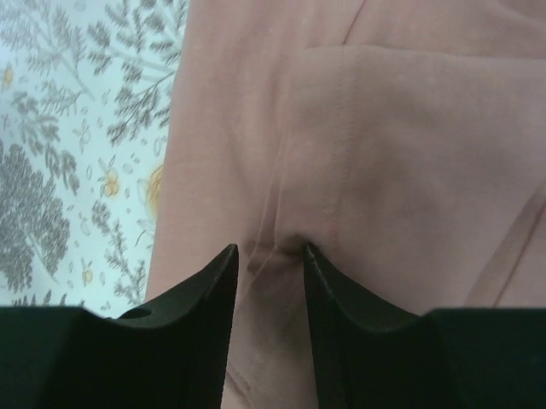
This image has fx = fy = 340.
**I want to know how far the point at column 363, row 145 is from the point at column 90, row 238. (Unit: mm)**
Looks like 189mm.

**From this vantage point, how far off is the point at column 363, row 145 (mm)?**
Close to 136mm.

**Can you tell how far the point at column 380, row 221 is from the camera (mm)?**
About 134mm.

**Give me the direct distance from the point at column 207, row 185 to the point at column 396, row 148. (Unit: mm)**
My estimate is 93mm.

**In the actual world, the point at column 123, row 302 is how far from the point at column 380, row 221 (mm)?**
Somewhere around 169mm.

